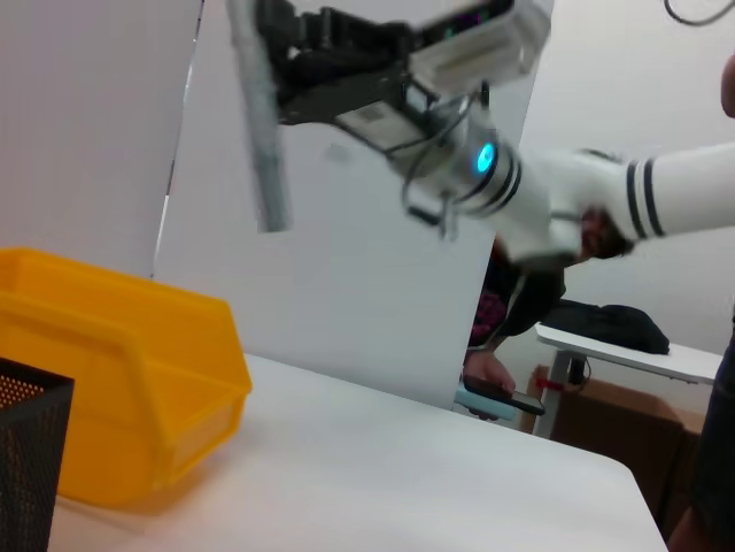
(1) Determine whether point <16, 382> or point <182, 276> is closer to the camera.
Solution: Point <16, 382>.
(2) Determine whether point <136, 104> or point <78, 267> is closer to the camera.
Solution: Point <78, 267>.
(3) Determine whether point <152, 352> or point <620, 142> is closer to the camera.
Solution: Point <152, 352>.
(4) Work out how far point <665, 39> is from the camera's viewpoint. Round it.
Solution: 260 cm.
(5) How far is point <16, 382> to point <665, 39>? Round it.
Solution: 276 cm.
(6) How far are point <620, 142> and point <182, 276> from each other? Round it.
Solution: 222 cm.
